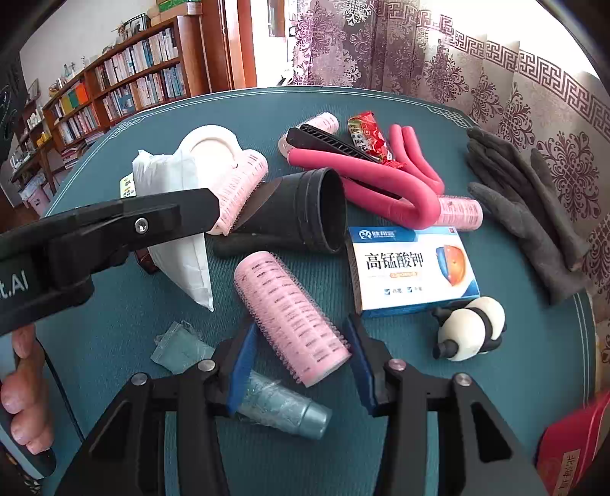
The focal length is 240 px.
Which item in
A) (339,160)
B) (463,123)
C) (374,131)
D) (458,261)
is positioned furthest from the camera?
(463,123)

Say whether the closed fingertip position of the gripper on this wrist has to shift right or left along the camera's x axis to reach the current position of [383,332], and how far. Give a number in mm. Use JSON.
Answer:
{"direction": "right", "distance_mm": 45}

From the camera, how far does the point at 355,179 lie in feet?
0.487

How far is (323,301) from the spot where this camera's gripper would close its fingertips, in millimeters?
18

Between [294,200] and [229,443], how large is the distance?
13.3cm

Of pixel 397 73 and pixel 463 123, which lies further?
pixel 397 73

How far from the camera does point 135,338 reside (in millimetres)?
120

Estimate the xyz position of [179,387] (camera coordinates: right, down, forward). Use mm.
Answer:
(-41, 42, 62)

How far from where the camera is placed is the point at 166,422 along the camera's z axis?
0.093 m

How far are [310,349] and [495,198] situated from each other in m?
0.200

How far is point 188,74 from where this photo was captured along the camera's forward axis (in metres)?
0.828

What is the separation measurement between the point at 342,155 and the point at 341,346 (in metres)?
0.125

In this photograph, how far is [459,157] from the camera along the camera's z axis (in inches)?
8.88

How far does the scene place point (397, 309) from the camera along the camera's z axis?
11.9 centimetres

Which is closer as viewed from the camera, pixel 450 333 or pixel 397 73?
pixel 450 333

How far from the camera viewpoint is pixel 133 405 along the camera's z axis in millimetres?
50

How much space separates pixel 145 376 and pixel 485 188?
26.1 centimetres

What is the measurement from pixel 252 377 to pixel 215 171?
0.505 ft

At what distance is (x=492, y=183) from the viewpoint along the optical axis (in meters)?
0.186

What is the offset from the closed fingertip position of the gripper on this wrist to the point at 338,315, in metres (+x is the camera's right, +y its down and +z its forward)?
(0.020, -0.005, 0.000)

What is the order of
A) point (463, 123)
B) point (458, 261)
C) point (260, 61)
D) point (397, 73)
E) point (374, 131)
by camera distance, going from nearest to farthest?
point (458, 261), point (374, 131), point (463, 123), point (397, 73), point (260, 61)

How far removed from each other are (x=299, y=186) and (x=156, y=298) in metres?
0.119

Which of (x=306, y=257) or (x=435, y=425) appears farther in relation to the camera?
(x=306, y=257)

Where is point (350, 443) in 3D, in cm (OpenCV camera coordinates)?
(2.5, 9.1, 8.9)

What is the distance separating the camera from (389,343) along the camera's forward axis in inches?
4.64

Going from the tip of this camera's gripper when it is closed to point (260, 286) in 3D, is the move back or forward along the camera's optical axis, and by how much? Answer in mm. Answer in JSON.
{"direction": "back", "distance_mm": 19}

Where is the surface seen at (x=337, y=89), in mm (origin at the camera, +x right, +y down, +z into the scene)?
(67, -313, 340)
